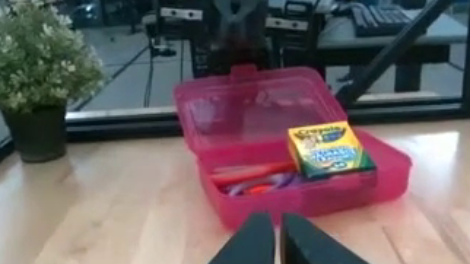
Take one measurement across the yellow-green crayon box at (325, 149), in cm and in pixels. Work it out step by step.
True span ≈ 7.5 cm
Edge pixels: (292, 155), (359, 144)
Span in pixels = √((359 - 292)² + (155 - 144)²) = 68 px
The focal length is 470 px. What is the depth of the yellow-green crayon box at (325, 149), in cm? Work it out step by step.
Distance from the camera = focal length × true span / span in pixels = 470 × 7.5 / 68 = 51.8 cm
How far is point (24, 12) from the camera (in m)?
0.608
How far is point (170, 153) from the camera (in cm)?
67.5
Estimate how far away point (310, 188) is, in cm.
46.0
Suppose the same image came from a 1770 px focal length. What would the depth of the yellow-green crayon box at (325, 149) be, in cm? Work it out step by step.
Distance from the camera = focal length × true span / span in pixels = 1770 × 7.5 / 68 = 195.2 cm
